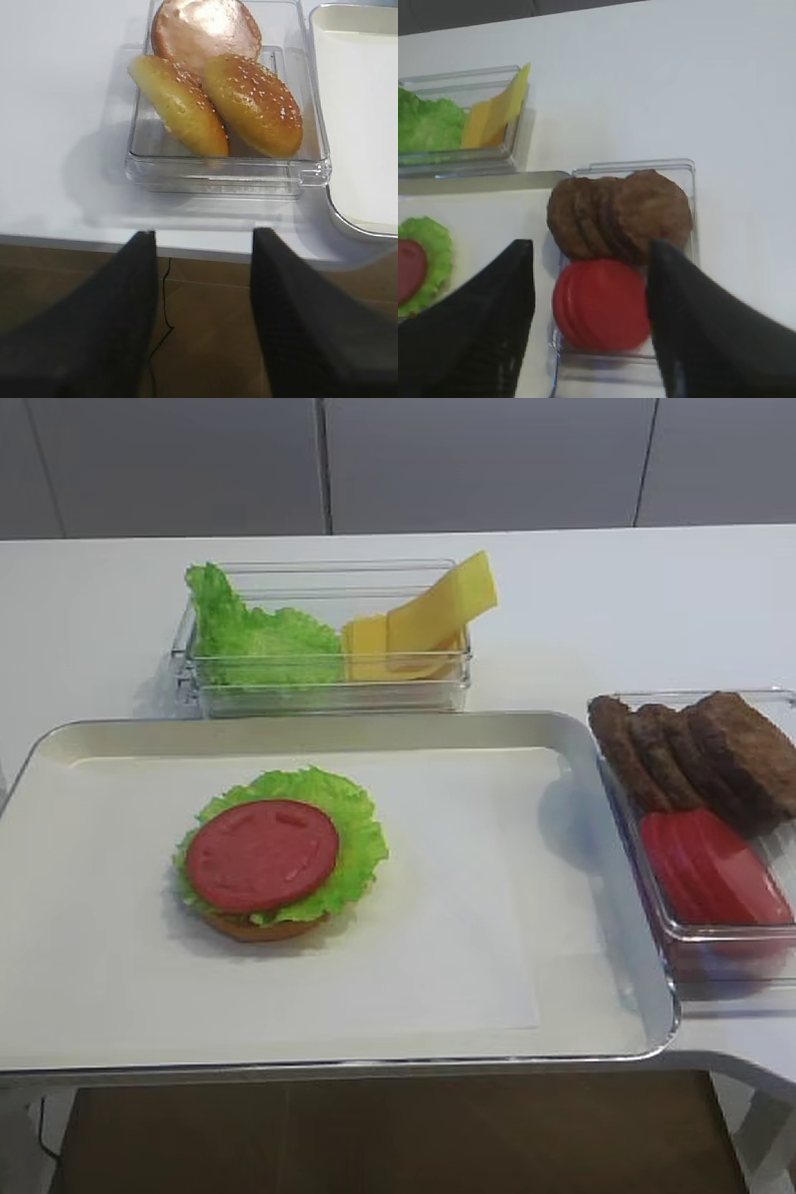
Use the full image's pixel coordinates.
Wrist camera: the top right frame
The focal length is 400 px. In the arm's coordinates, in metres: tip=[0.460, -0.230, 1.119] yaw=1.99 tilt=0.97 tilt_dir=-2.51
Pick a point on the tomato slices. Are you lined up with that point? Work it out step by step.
Tomato slices: at (603, 304)
Spot straight below the gripper: (686, 384)
Offset right in the image ≈ -0.059 m
Offset up in the image ≈ 0.060 m
Image right, in the arm's axes = (cos(yaw), sin(yaw)) = (cos(1.99), sin(1.99)) = (-0.407, 0.913)
Image up, in the arm's axes = (-sin(yaw), cos(yaw)) = (-0.913, -0.407)
Move = offset right · image right + offset up · image up = -0.059 · (-0.407, 0.913) + 0.060 · (-0.913, -0.407) = (-0.031, -0.078) m
Target = tip + move = (0.460, -0.230) + (-0.031, -0.078) = (0.429, -0.308) m
Length of the move = √((-0.031)² + (-0.078)²) = 0.084 m
Lined up (within 0.02 m)? 0.084 ≥ 0.02, so no
